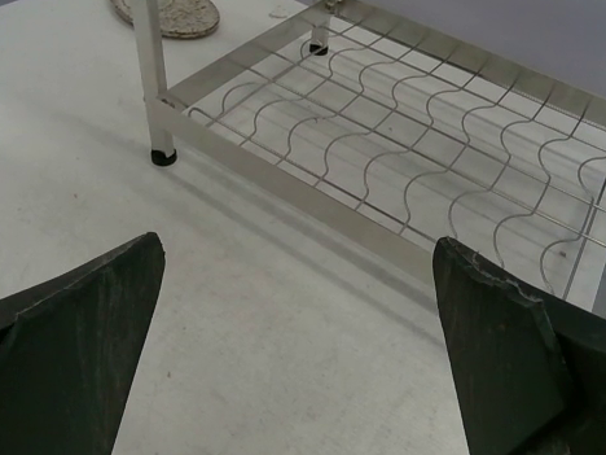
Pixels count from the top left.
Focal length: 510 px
Question: How far past the fingertips, in the pointing direction, is the rack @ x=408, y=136?
Answer: About 299 mm.

Question: How far do the fingertips need to slide left or right to match up with the rack?
Answer: From here, 99 mm right.

